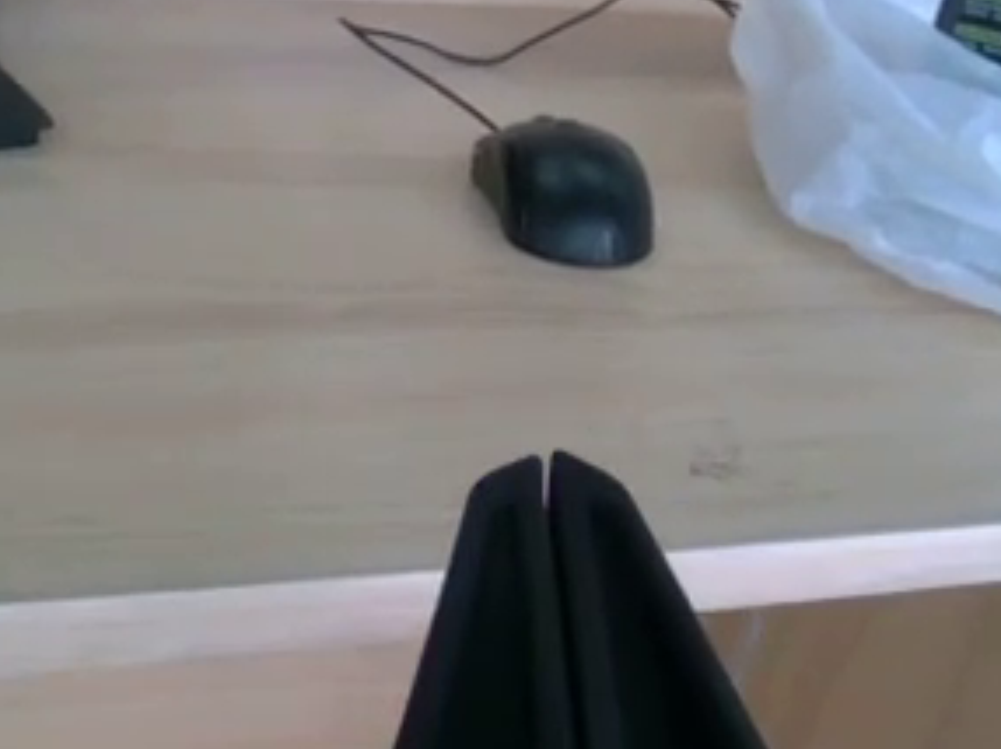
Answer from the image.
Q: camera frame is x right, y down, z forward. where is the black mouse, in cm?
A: (3.7, -12.0, 37.6)
